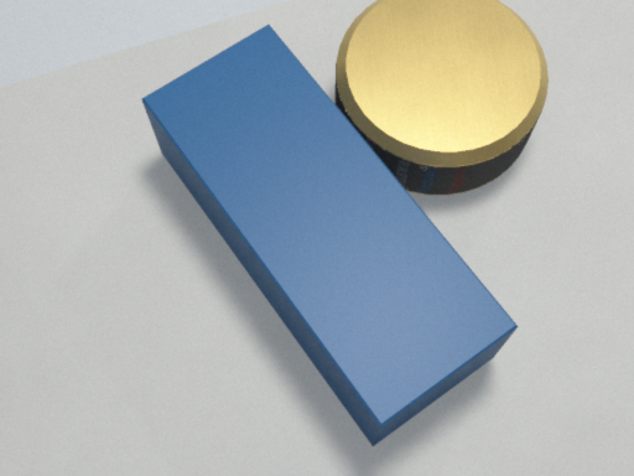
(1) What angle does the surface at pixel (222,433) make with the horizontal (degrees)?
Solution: 0 degrees
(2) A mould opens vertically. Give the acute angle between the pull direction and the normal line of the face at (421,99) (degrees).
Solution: 0 degrees
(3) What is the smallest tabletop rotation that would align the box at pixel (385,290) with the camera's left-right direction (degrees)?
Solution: 55 degrees
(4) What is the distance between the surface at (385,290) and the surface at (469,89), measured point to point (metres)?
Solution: 0.094m
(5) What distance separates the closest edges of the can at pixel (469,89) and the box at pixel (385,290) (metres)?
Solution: 0.006m
